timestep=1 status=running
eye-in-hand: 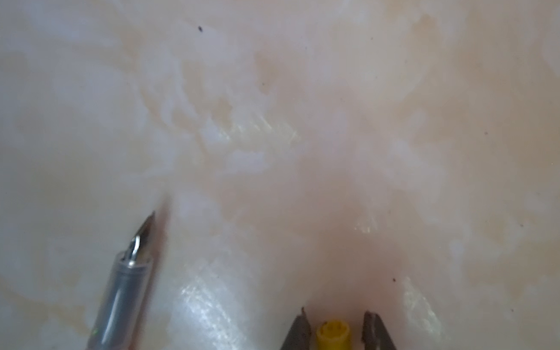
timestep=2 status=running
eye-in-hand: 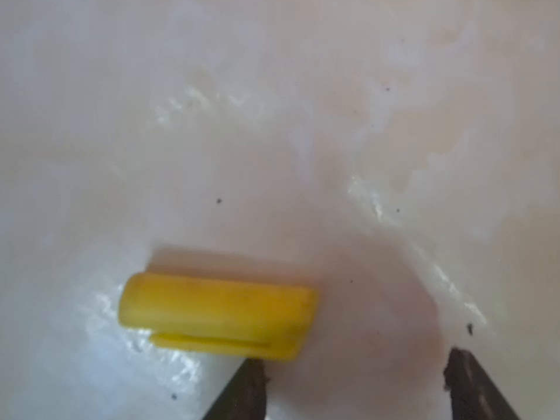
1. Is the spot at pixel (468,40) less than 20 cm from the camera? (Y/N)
Y
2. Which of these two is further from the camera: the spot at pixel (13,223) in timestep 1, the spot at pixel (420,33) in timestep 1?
spot at pixel (13,223) in timestep 1
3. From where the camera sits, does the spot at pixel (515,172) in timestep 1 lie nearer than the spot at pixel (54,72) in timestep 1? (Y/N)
Y
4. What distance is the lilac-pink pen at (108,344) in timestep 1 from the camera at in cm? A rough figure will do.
10
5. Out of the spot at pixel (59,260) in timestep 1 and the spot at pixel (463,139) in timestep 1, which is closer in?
spot at pixel (463,139) in timestep 1
